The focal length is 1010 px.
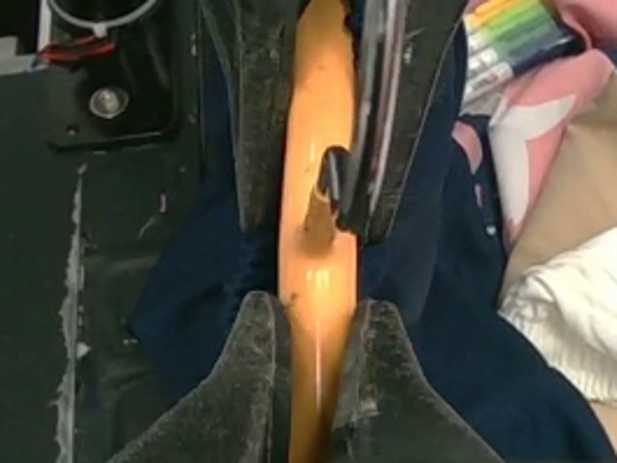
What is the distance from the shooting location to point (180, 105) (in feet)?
1.78

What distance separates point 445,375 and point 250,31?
28.4cm

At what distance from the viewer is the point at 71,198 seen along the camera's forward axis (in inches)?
20.55

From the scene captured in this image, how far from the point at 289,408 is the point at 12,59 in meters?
0.51

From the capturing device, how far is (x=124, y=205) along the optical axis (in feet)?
1.70

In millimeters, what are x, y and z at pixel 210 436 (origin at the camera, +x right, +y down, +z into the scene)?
(-8, 18, 91)

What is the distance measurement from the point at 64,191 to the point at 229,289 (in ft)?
0.42

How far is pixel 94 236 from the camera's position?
1.675 ft

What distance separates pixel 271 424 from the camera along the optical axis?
0.10 meters

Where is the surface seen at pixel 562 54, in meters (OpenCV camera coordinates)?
(0.134, -0.093, 0.520)

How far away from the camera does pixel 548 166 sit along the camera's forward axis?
18.62 inches

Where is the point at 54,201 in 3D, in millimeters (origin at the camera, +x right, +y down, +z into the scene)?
(-127, -16, 522)

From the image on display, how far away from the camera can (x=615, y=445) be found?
0.40m

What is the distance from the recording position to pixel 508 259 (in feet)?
1.50

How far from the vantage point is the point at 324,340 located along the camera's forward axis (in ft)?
0.39
